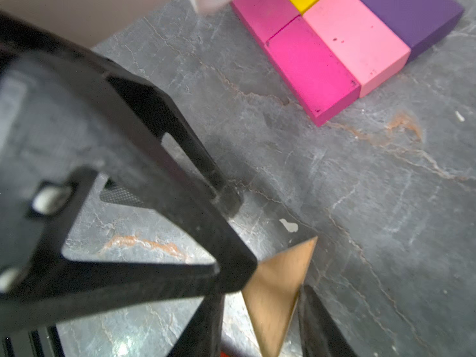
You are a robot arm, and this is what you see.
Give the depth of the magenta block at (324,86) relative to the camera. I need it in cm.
12.3 centimeters

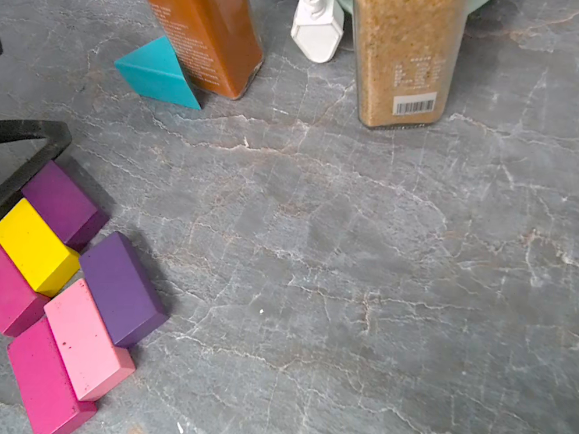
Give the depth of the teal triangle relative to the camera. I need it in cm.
25.5 centimeters

